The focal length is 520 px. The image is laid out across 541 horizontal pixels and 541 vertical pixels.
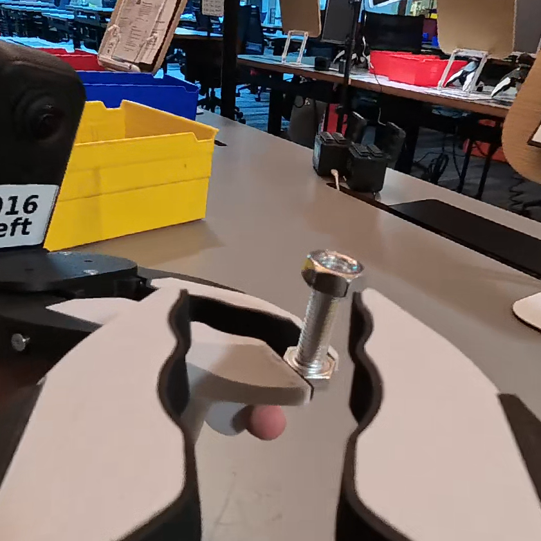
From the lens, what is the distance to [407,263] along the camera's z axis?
21.78 inches

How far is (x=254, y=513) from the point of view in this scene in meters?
0.250

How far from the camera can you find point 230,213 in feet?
2.159

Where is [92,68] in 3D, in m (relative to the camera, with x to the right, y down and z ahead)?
(-0.475, -0.533, 1.457)

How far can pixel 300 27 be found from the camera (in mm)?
2886

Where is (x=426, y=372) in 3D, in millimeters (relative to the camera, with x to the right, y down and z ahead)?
(30, 20, 97)

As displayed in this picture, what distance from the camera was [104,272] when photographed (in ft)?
0.695

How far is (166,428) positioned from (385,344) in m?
0.048

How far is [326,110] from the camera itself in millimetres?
3566

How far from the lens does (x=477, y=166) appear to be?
4.163m

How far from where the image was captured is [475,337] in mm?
425

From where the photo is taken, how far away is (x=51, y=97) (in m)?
0.208

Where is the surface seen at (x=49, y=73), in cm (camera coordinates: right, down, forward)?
(-8.2, -7.3, 20.3)
